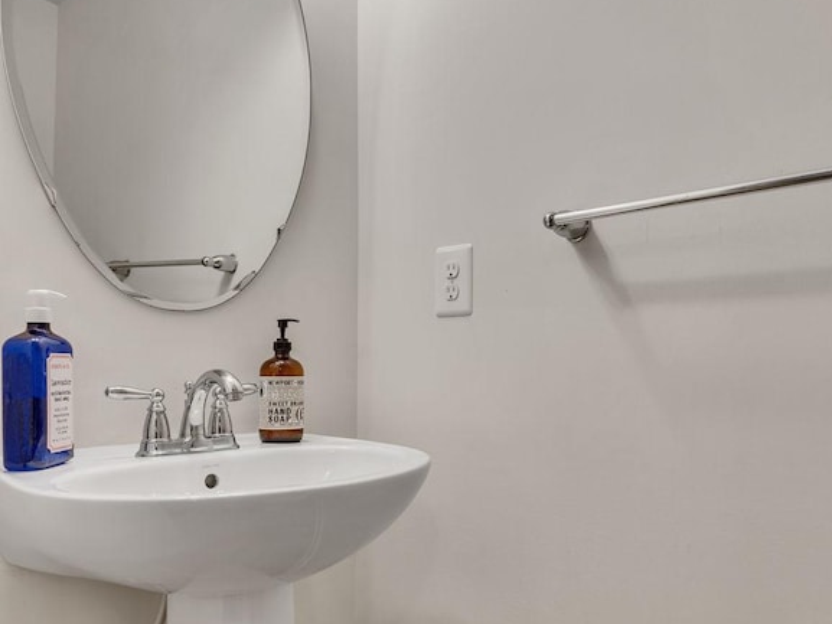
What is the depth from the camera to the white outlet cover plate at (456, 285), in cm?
126.4
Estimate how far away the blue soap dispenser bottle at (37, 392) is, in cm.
89.1
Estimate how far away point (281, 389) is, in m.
1.180
